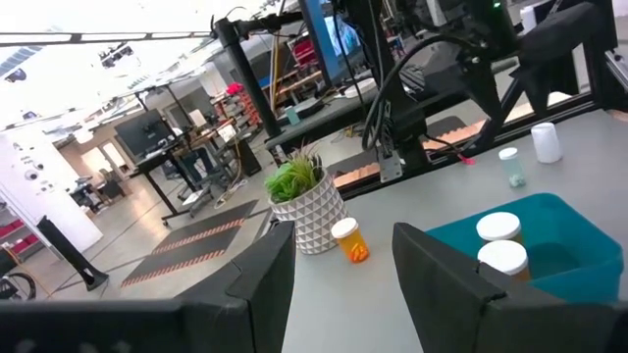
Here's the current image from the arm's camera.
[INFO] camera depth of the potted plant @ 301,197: 0.56 meters
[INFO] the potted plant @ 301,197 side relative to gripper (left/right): Left
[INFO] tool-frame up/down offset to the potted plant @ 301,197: Down: 0.16 meters
